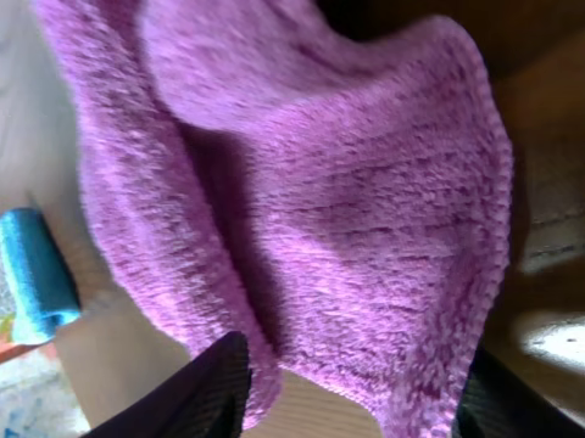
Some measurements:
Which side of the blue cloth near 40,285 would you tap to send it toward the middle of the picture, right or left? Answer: left
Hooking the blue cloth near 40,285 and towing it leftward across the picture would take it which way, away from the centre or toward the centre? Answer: away from the centre
